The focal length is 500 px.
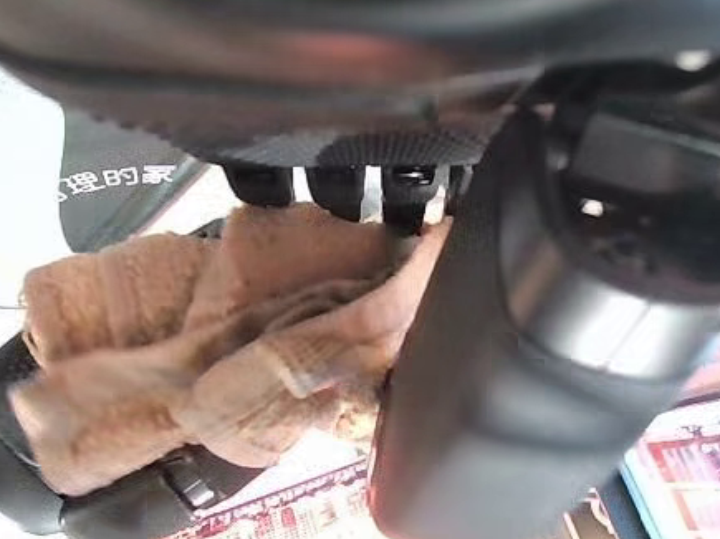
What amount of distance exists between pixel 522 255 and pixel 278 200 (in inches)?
3.18

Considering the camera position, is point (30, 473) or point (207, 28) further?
point (30, 473)

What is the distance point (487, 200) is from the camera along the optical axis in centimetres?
6.8

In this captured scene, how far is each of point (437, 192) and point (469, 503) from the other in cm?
7.3

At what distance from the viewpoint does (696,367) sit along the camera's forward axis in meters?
0.06

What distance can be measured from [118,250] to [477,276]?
11.1 cm

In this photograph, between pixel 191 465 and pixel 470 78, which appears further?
pixel 191 465

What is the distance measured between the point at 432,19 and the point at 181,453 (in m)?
0.16

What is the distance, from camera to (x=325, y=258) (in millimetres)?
136

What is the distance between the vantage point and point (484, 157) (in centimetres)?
7.1

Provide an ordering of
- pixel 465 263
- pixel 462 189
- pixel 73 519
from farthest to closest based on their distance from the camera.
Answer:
pixel 73 519
pixel 462 189
pixel 465 263

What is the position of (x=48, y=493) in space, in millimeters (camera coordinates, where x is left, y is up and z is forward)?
(125, -90, 195)

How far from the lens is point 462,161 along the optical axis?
0.283 ft

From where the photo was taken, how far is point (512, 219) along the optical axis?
0.203 ft

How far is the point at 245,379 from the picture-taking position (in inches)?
4.70

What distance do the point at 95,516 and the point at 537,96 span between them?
0.691 ft

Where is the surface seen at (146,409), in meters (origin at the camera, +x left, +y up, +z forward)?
(0.057, -0.038, 0.131)

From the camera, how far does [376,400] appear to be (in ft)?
0.40

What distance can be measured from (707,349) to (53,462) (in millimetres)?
154

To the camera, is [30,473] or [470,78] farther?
[30,473]

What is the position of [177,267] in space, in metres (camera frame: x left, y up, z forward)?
(0.051, 0.001, 0.139)

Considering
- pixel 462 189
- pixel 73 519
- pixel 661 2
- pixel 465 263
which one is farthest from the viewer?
pixel 73 519

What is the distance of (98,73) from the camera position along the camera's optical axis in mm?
60
